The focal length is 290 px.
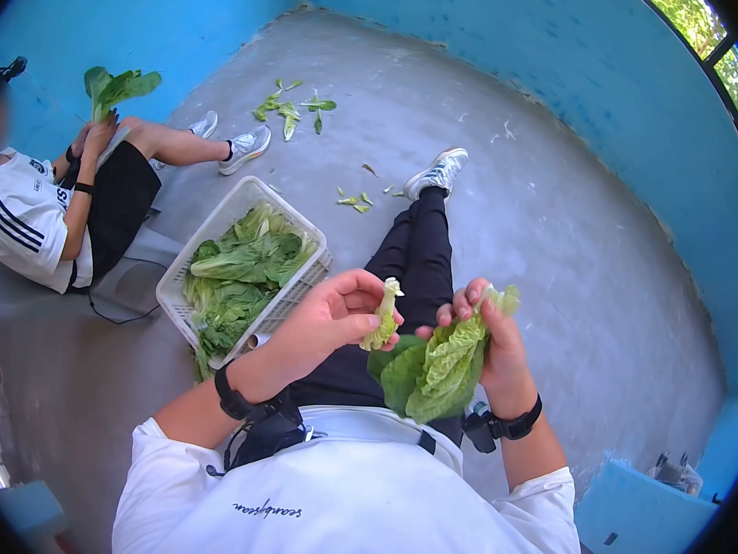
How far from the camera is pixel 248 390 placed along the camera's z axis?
0.869 feet

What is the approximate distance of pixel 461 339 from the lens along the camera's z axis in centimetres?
26.3

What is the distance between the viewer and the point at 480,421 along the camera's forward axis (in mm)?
319

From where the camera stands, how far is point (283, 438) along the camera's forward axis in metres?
0.365

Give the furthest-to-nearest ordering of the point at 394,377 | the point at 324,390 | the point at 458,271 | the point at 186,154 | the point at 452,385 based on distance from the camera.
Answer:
the point at 458,271 → the point at 186,154 → the point at 324,390 → the point at 394,377 → the point at 452,385

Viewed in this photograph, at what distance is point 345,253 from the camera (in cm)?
109.0

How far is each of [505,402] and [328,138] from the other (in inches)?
47.38

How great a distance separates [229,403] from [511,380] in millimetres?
315

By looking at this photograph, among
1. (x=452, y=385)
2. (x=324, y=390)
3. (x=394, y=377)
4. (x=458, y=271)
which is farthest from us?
(x=458, y=271)

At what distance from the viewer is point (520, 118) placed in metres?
1.233

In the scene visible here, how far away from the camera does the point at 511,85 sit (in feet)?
4.075

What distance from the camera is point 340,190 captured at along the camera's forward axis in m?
1.120

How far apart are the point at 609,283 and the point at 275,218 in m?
1.673

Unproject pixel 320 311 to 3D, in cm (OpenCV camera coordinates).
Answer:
(-4.6, 3.4, 27.1)

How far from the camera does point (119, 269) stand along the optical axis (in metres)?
0.675

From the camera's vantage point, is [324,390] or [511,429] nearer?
[511,429]

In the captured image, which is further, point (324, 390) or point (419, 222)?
point (419, 222)

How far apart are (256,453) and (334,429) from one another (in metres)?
0.128

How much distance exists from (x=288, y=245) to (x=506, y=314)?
0.729m

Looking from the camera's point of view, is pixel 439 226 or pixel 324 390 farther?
pixel 439 226

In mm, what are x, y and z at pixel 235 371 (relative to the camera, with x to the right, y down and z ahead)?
(-138, 100, 264)

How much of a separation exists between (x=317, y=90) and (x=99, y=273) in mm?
1249

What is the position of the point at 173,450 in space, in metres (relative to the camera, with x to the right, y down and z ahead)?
(-0.224, 0.207, 0.227)
